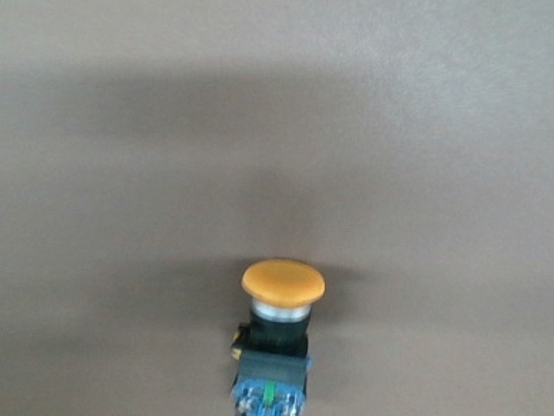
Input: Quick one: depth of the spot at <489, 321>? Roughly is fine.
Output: 278 millimeters
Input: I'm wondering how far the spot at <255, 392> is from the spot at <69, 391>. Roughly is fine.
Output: 115 millimeters
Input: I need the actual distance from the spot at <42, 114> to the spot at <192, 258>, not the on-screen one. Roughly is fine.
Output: 101 millimeters
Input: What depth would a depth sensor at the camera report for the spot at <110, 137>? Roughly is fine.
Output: 271 millimeters
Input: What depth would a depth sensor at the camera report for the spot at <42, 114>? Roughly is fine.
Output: 271 millimeters
